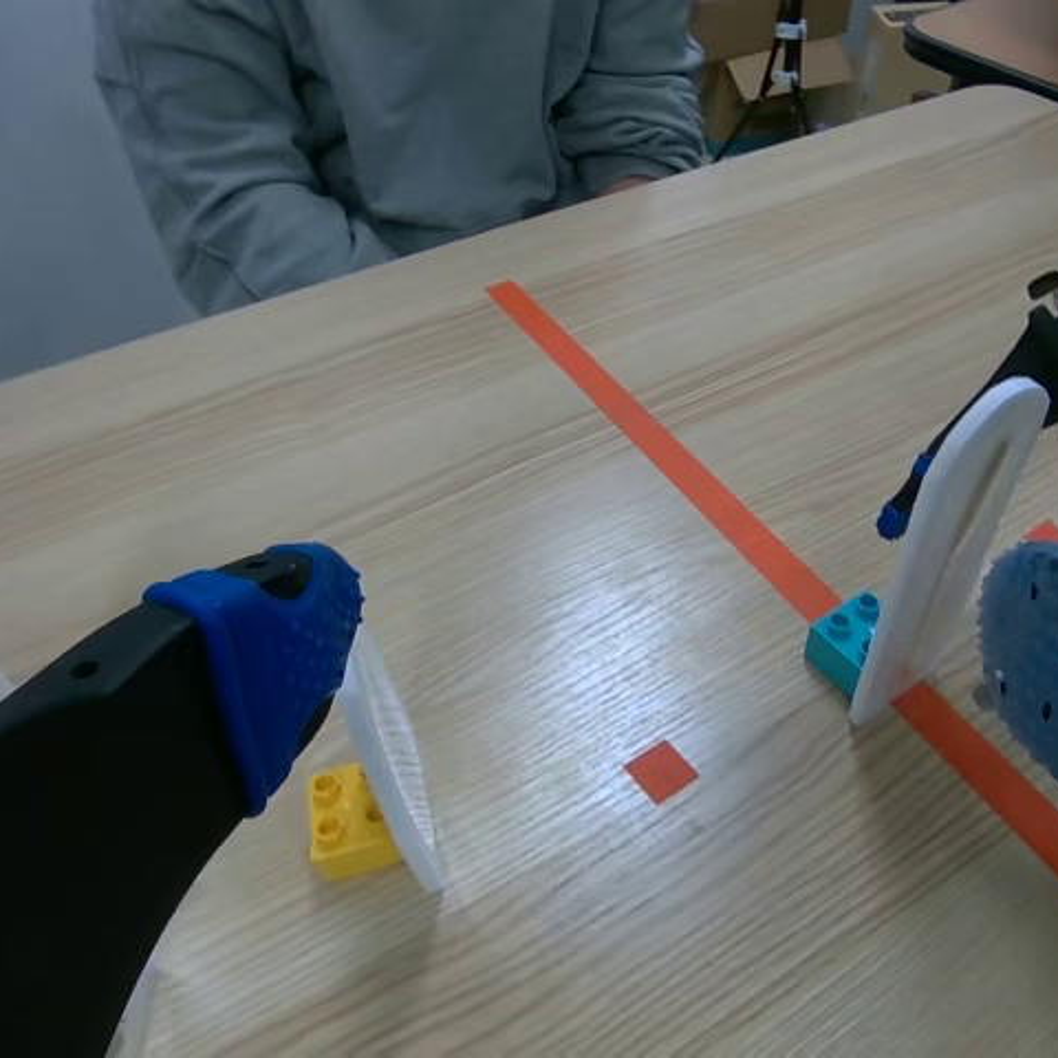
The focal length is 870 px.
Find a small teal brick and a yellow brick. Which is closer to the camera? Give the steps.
Small teal brick: pixel (849, 640), depth ≈ 33.4 cm
Yellow brick: pixel (355, 823), depth ≈ 28.8 cm
Compare the depths: 28.8 < 33.4
Answer: yellow brick
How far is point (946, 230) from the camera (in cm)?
58.1
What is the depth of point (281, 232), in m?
0.708
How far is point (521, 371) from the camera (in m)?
0.479
